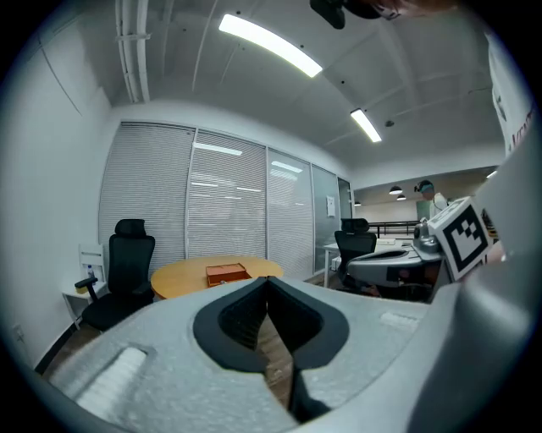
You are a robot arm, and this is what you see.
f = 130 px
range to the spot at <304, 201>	2.45 metres
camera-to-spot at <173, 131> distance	1.25 metres
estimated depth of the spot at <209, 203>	1.51 metres
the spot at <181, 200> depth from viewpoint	1.32 metres
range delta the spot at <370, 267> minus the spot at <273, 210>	-1.90 metres
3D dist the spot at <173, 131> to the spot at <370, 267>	2.14 metres
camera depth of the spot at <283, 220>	2.12 metres
